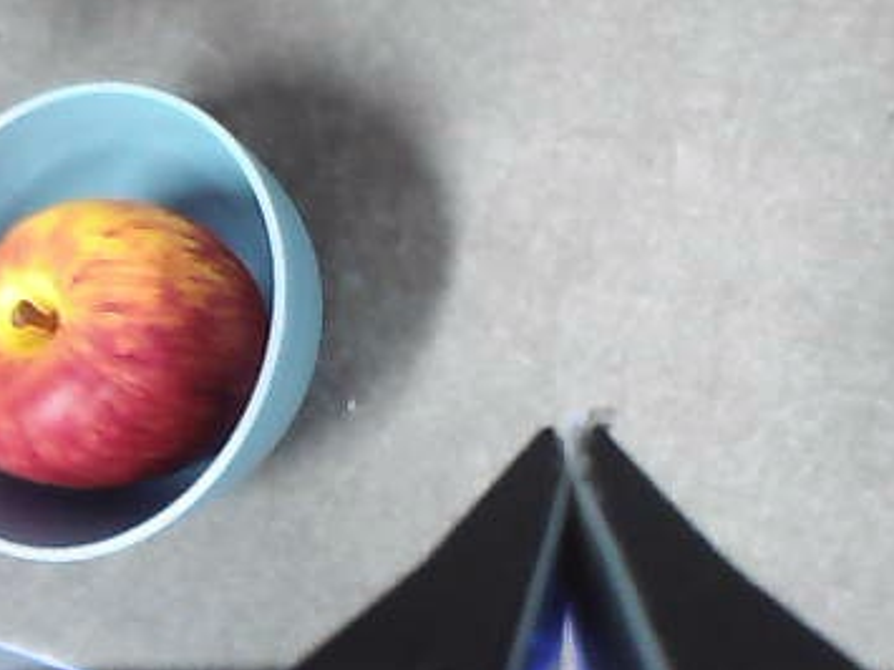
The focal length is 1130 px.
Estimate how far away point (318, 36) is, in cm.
35.4
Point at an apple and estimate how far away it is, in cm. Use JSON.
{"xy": [99, 343], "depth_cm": 27.8}
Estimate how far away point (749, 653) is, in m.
0.082
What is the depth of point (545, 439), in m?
0.125
